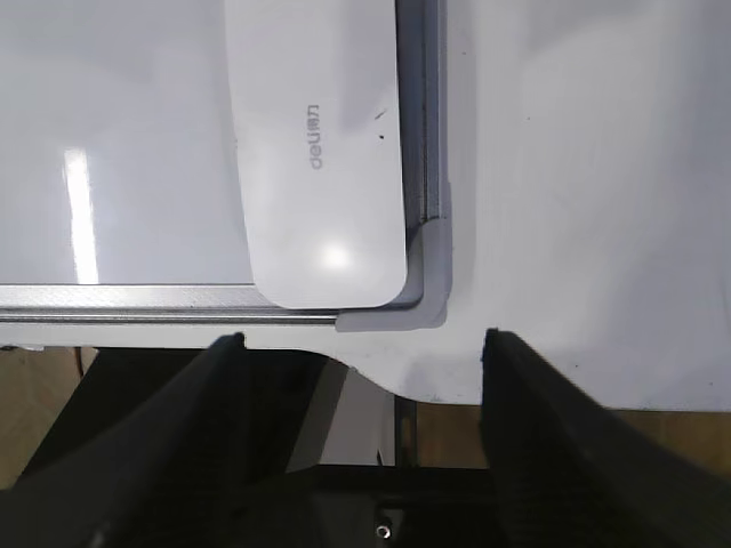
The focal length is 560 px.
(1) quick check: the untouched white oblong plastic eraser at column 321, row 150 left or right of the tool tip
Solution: Left.
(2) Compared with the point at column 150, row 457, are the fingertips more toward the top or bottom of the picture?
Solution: Top.
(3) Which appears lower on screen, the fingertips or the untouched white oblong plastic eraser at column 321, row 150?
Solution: The fingertips.
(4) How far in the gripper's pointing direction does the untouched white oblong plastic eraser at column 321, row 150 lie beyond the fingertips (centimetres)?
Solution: Approximately 10.2 centimetres.
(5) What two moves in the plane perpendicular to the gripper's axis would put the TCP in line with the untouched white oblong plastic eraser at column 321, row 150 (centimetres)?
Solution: Left: 1.3 centimetres, then up: 2.3 centimetres.
